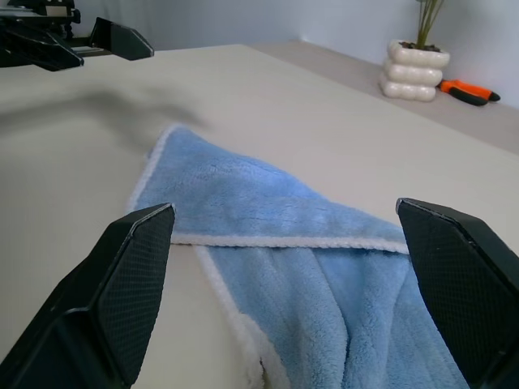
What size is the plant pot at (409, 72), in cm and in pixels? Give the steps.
Physical size ≈ 9.4 cm
Edge pixels: (384, 66), (440, 80)
Size in the image = √((440 − 384)² + (80 − 66)²) = 58 px
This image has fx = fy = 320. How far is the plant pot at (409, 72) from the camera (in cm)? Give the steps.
Distance from the camera = focal length × physical size / size in the image = 320 × 9.4 / 58 = 51.9 cm
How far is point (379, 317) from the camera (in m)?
0.172
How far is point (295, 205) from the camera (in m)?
0.245
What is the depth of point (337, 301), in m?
0.186
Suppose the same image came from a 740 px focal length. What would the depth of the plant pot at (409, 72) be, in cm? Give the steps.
Distance from the camera = focal length × physical size / size in the image = 740 × 9.4 / 58 = 119.9 cm
